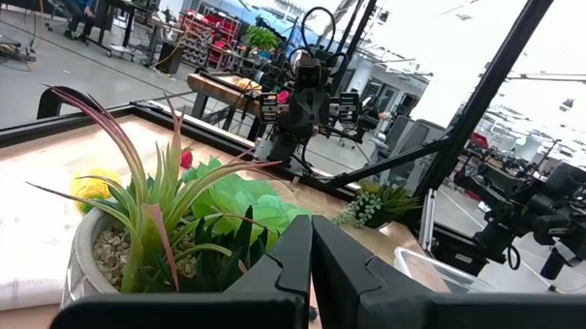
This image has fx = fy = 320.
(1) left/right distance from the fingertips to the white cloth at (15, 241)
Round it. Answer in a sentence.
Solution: The off-center distance of the white cloth at (15, 241) from the gripper centerline is 24 centimetres left.
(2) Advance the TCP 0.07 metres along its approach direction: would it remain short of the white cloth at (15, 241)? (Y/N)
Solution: Y.
